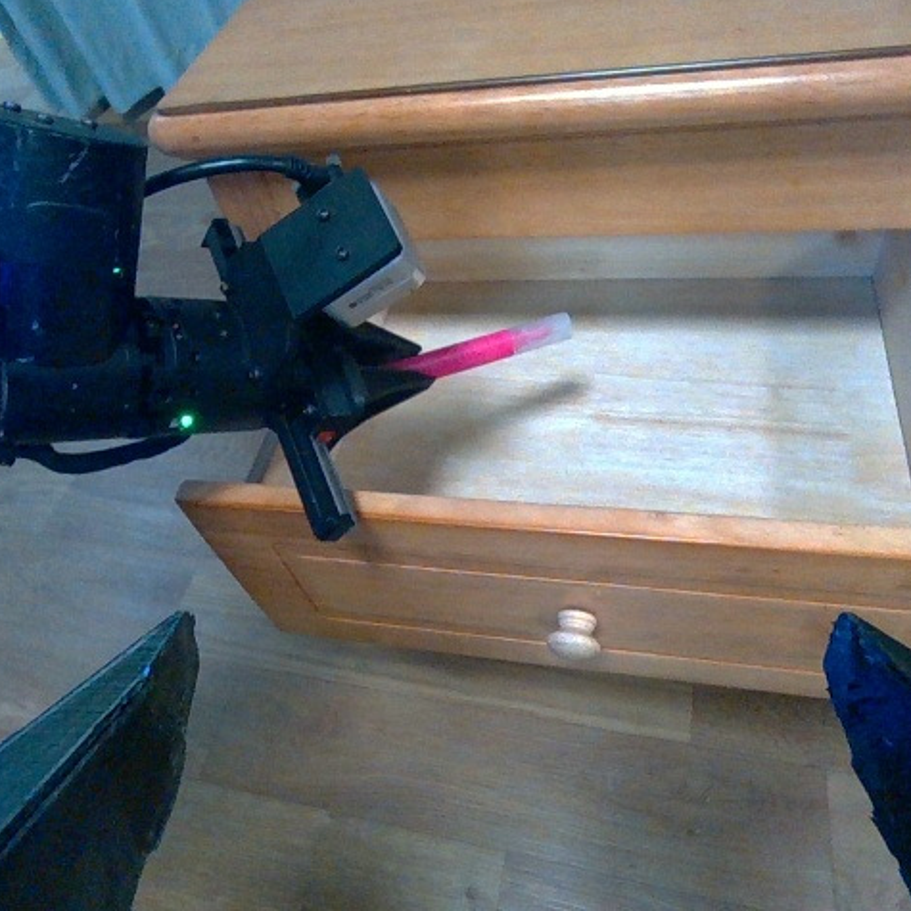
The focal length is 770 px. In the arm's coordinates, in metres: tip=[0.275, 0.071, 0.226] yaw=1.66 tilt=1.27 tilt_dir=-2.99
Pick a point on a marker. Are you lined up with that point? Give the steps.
Marker: at (491, 348)
Where the gripper would land, going straight down: below the picture
Gap right in the picture ≈ -0.015 m
Gap up in the picture ≈ 0.274 m
Picture right, in the arm's axes = (cos(yaw), sin(yaw)) = (cos(1.66), sin(1.66)) = (-0.089, 0.996)
Picture up, in the arm's axes = (-sin(yaw), cos(yaw)) = (-0.996, -0.089)
Move = gap right * picture right + gap up * picture up = -0.015 * (-0.089, 0.996) + 0.274 * (-0.996, -0.089) = (-0.272, -0.039) m
Goal = tip + move = (0.275, 0.071) + (-0.272, -0.039) = (0.003, 0.032) m
Length of the move = sqrt((-0.272)^2 + (-0.039)^2) = 0.275 m
Lined up (within 0.02 m)? 0.275 >= 0.02, so no
